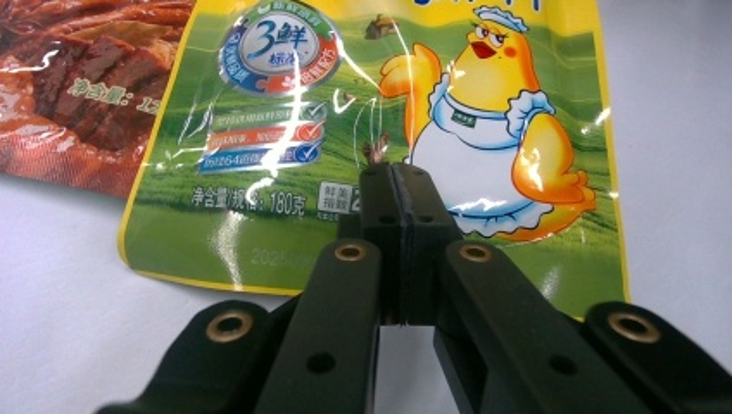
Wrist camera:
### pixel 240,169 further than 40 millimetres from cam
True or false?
true

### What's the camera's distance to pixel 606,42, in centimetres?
17 centimetres

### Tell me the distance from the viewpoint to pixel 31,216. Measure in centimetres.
12 centimetres

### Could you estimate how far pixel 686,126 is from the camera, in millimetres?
149 millimetres

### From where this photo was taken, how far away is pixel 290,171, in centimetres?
11 centimetres

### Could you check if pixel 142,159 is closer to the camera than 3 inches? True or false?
false

